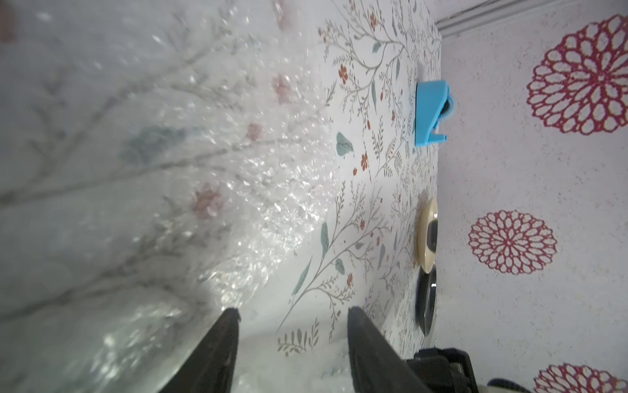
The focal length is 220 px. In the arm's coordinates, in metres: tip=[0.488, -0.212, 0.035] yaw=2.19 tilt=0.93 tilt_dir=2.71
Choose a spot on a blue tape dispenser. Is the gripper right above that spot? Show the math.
Blue tape dispenser: at (429, 112)
Where the gripper would land: (261, 296)
Gap right in the image ≈ 0.336 m
Gap up in the image ≈ 0.158 m
Image right, in the arm's axes = (cos(yaw), sin(yaw)) = (cos(2.19), sin(2.19)) = (-0.580, 0.814)
Image up, in the arm's axes = (-sin(yaw), cos(yaw)) = (-0.814, -0.580)
Move = gap right × image right + gap up × image up = 0.336 × (-0.580, 0.814) + 0.158 × (-0.814, -0.580) = (-0.323, 0.182) m
Goal = tip + move = (0.488, -0.212) + (-0.323, 0.182) = (0.165, -0.030) m
Distance to move = √((-0.323)² + 0.182²) = 0.371 m
Lined up (within 0.02 m)? 0.371 ≥ 0.02, so no
